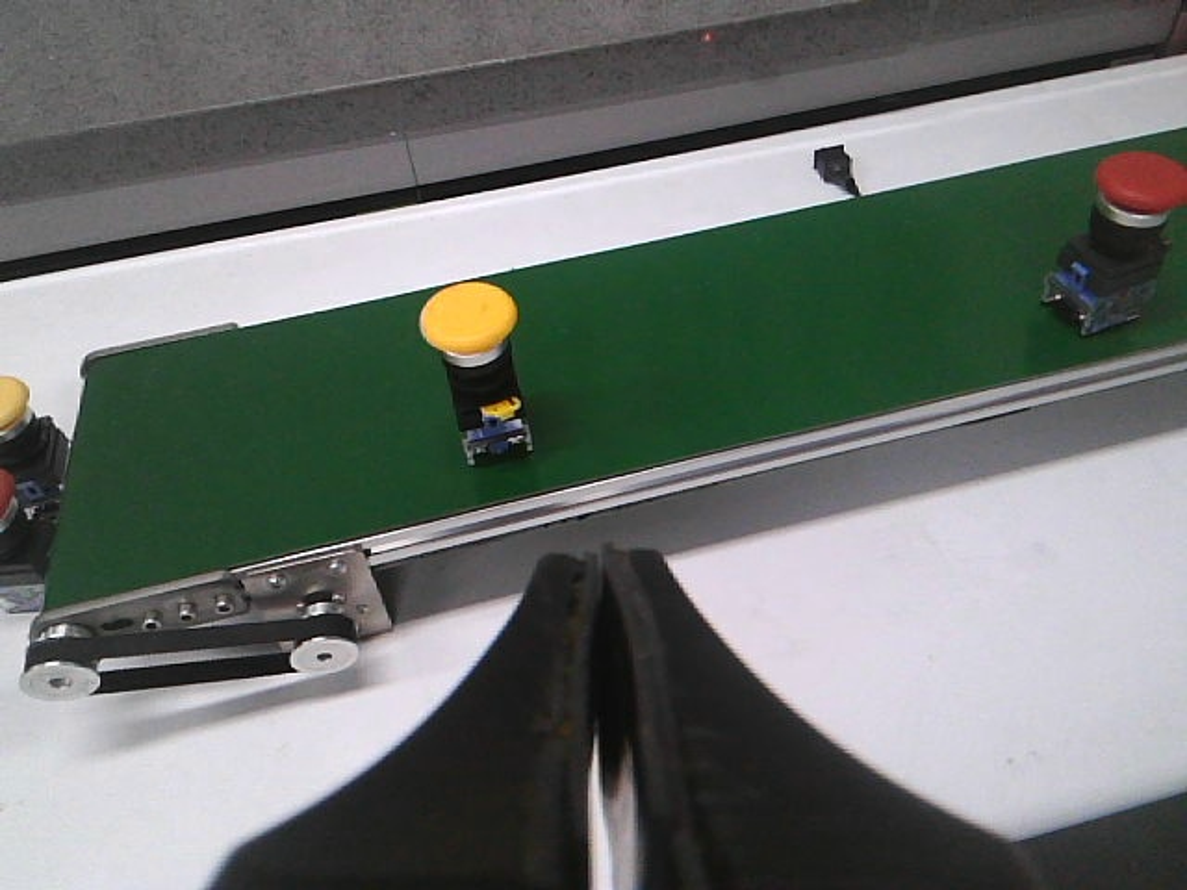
<question>Which direction, left or right as seen in the image, should the red button at x=1139, y=180 be nudged to get it farther from the yellow cap at x=468, y=316?</question>
<answer>Right.</answer>
<question>Scanning the image column by column from right to left, which do you reach first, the red button at x=1139, y=180 or the yellow cap at x=468, y=316?</question>
<answer>The red button.</answer>
